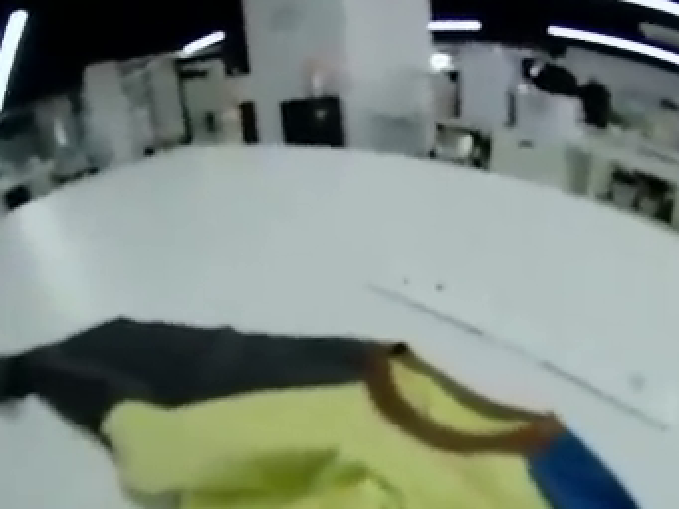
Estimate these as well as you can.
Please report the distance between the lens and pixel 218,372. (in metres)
Somewhere near 0.29 metres.
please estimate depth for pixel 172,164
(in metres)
1.38 metres from the camera.
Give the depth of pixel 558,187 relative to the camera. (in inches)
Approximately 78 inches.
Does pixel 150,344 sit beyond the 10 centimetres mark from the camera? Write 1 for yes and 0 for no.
1
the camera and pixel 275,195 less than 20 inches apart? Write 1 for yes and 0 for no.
0
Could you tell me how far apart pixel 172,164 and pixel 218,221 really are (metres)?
Around 0.88 metres, point to point.
